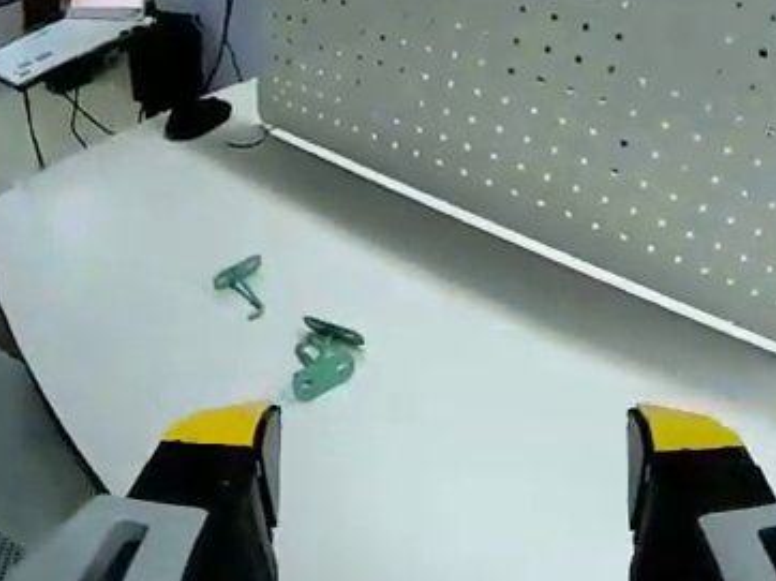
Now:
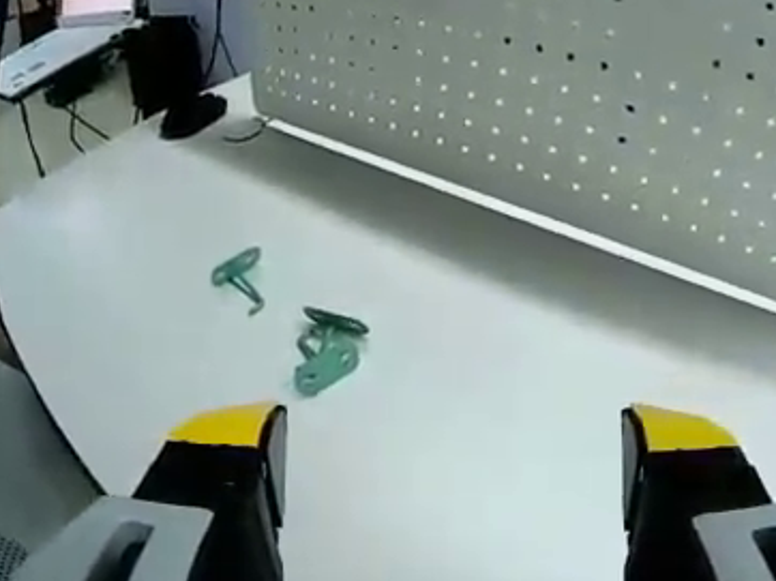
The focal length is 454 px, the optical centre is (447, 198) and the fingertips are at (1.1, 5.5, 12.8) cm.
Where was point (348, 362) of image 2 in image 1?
[344, 371]
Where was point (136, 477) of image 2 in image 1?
[131, 476]
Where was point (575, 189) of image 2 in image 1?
[567, 217]
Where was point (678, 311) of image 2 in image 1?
[659, 339]
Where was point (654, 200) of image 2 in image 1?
[642, 231]
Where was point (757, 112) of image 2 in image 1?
[745, 152]
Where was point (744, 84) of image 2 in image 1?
[734, 126]
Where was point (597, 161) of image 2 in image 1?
[589, 191]
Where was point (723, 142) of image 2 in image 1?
[710, 179]
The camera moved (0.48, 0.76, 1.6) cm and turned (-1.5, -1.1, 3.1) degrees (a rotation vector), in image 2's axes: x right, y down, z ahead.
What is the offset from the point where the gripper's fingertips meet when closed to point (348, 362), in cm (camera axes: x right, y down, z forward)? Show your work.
Match in image 1: (344, 371)
Lens distortion: too large to triangulate
Depth by eye ≈ 25.6 cm
Right of the camera ≈ -5.9 cm
Down from the camera ≈ 9.8 cm
Offset = (right, down, depth) - fingertips = (-5.9, 9.8, 25.6) - (1.1, 5.5, 12.8) = (-7.0, 4.3, 12.8) cm
Between the fingers? no
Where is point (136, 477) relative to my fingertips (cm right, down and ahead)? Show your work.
Match in image 1: (131, 476)
Lens distortion: too large to triangulate
Depth by eye ≈ 17.4 cm
Right of the camera ≈ -17.5 cm
Down from the camera ≈ 15.7 cm
Offset = (right, down, depth) - fingertips = (-17.5, 15.7, 17.4) - (1.1, 5.5, 12.8) = (-18.6, 10.2, 4.6) cm
Between the fingers? no
